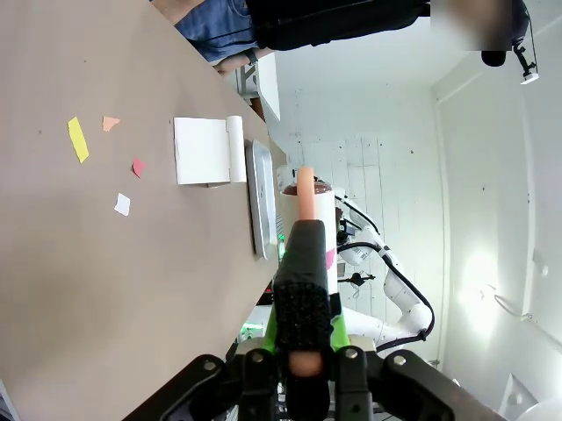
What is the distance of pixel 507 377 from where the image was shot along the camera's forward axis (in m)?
2.001

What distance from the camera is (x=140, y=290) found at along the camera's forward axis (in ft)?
1.088

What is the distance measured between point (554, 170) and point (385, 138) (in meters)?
2.376

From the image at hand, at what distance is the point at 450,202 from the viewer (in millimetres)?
3431

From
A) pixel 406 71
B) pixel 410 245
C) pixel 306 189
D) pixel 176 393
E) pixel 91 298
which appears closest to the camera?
pixel 176 393

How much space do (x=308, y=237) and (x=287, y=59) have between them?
11.913 feet

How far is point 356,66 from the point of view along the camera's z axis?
3.287 metres

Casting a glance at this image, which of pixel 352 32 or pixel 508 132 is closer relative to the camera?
pixel 352 32

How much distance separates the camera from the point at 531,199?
1854 mm

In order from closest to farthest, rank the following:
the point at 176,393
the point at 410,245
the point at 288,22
the point at 176,393 < the point at 288,22 < the point at 410,245

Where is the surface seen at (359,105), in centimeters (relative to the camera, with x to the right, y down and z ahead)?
(99.5, -138.6, 380.3)

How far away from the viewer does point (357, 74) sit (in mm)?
3479

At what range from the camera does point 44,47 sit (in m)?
0.187

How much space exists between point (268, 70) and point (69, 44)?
1.388 metres

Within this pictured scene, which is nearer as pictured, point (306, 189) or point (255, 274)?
point (306, 189)

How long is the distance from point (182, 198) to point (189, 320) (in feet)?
0.608

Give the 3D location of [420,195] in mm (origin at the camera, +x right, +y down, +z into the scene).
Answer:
(1729, -249, 3711)

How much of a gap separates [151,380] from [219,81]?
61.7cm

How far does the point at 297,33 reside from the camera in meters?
0.695

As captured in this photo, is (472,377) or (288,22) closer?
(288,22)

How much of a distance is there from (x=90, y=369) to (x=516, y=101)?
109.65 inches

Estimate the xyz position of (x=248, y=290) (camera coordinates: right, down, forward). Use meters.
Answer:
(-0.084, 0.194, 0.800)

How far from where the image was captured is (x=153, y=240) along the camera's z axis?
373mm
